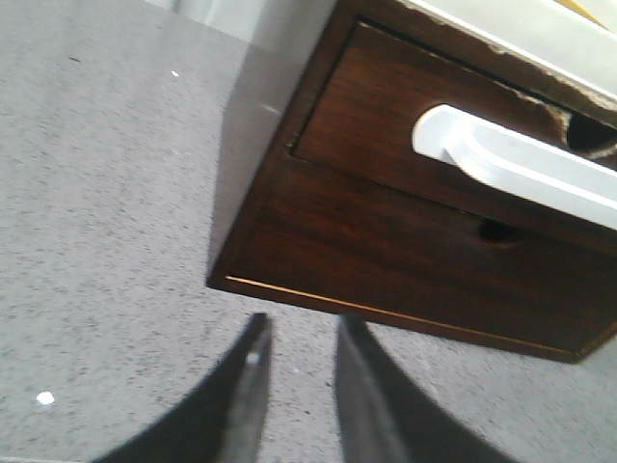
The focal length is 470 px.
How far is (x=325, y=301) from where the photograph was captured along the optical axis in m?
0.34

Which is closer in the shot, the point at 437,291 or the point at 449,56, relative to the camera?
the point at 449,56

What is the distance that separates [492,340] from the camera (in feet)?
1.25

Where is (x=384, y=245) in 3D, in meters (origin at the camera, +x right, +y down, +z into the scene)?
(0.049, 0.022, 0.312)

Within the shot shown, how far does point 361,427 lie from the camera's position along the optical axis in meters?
0.08

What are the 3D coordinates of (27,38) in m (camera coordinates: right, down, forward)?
(-0.278, -0.172, 0.474)

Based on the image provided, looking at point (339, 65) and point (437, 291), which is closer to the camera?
point (339, 65)

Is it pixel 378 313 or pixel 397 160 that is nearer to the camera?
pixel 397 160

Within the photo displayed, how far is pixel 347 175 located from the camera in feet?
0.90

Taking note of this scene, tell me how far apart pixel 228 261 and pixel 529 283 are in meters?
0.21

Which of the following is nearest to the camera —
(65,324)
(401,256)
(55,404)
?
(55,404)

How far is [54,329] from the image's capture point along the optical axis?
0.26m

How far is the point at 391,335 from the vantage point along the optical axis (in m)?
0.35

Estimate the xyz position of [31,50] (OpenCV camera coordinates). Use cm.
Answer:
(-26.6, -15.5, 46.0)

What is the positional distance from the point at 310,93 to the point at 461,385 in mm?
236

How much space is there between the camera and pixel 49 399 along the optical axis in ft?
0.76

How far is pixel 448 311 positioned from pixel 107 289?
9.40 inches

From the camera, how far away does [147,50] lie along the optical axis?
1.830 ft

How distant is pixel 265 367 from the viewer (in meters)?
0.09

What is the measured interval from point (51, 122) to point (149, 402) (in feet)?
0.84

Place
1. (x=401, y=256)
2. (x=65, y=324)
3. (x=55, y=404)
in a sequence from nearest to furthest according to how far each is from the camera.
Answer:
(x=55, y=404)
(x=65, y=324)
(x=401, y=256)

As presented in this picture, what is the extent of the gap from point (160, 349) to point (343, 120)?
6.51 inches

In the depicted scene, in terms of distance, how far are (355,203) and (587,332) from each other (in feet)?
0.81
